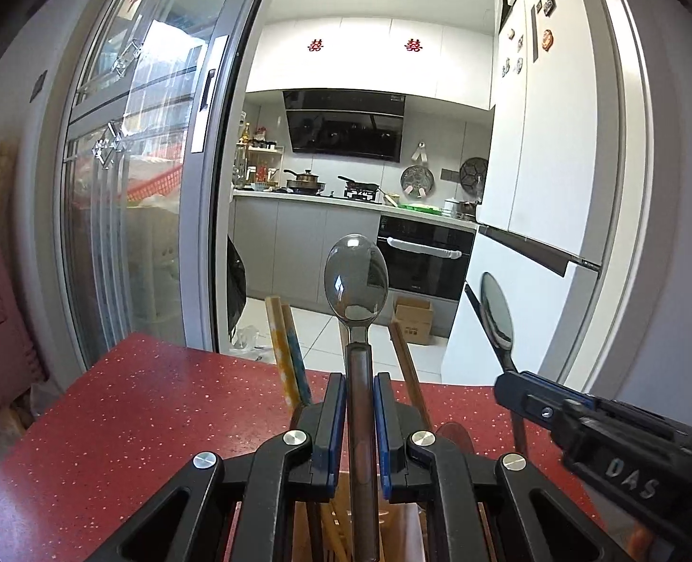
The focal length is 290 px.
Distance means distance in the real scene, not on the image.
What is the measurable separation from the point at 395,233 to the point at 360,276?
1.687 meters

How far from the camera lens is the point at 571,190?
0.428 metres

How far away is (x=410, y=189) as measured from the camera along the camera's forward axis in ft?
7.043

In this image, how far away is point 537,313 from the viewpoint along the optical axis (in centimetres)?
51.9

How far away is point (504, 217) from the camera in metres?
0.853

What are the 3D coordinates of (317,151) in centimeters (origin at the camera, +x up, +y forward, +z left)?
(105.3, 220.4, 24.1)

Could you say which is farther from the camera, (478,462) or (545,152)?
(545,152)

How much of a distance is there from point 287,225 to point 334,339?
808 mm

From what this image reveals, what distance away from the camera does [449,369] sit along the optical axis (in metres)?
1.224

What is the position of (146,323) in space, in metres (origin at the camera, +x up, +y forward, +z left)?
(-0.094, 0.616, 0.511)

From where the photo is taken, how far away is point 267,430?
318 millimetres

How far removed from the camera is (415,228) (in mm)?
1739

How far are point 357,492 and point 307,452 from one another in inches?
1.44

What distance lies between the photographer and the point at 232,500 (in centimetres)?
6.1

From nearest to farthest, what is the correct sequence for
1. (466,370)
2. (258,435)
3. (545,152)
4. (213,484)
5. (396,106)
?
(213,484) < (258,435) < (545,152) < (466,370) < (396,106)

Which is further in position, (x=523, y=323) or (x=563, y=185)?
(x=523, y=323)

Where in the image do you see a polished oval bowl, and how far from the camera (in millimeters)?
[356,285], 136 millimeters

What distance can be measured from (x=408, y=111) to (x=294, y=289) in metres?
1.617
